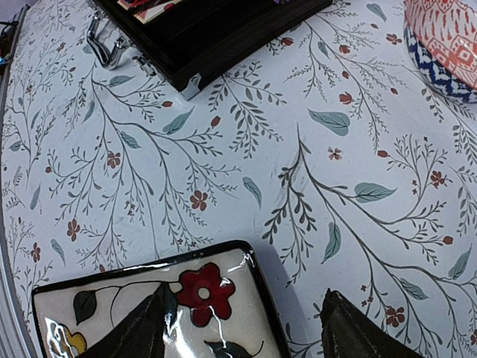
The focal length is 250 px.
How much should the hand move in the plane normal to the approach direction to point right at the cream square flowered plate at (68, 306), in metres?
0.140 m to the left, then 0.073 m down
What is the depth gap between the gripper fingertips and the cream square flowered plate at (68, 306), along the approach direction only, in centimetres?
3.5 cm
